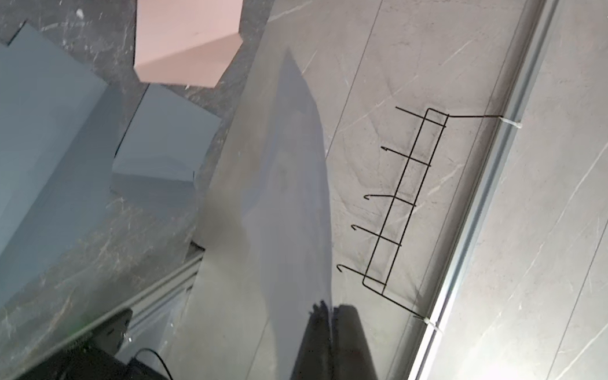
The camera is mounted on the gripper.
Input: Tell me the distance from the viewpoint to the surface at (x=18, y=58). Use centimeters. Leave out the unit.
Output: 30.7
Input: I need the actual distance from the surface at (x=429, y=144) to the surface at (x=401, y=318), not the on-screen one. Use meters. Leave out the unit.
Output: 0.316
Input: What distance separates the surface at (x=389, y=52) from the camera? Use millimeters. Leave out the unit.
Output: 719
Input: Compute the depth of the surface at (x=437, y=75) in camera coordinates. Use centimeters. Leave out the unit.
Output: 70.2
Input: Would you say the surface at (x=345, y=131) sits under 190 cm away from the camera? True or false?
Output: True.
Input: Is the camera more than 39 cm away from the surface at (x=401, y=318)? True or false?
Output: True.
